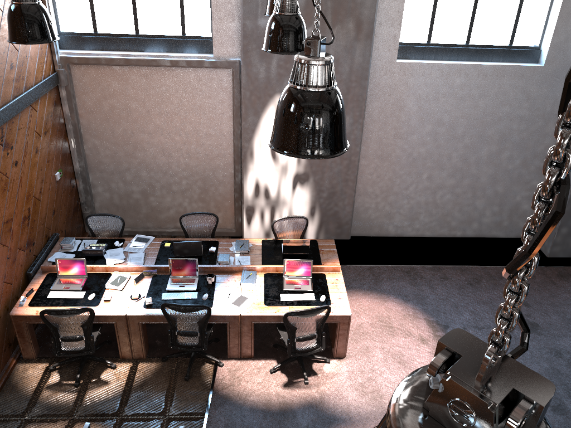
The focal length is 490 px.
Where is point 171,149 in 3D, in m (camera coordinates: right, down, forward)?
(-1.88, -1.07, 8.16)

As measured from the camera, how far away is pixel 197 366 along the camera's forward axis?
20.5ft

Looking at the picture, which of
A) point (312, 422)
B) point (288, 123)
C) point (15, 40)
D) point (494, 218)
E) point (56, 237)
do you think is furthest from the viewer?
point (494, 218)

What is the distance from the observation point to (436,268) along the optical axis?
8.29 metres

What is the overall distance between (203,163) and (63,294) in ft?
10.3

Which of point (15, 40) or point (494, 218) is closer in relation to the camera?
point (15, 40)

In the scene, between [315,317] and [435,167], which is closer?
[315,317]

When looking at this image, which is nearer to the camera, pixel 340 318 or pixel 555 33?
pixel 340 318

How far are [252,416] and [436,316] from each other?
3160mm

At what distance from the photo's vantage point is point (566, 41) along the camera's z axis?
7561 mm

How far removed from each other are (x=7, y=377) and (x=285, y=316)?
3.45 metres

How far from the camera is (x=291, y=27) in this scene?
4452mm

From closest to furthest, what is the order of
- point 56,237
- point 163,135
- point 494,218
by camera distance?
1. point 56,237
2. point 163,135
3. point 494,218

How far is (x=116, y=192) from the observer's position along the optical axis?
335 inches

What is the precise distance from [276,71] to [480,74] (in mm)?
3239

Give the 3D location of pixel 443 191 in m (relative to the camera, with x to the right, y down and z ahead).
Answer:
(2.80, -0.39, 8.76)

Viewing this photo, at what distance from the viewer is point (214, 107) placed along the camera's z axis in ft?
25.7

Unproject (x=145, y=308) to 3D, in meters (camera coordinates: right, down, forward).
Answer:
(-1.71, 1.16, 6.06)

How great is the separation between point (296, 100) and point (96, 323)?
483 cm

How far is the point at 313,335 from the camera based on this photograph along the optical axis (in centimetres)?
589

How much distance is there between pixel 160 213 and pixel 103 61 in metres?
2.69

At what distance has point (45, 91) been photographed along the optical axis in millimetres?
6946

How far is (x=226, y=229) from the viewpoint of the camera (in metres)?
8.94
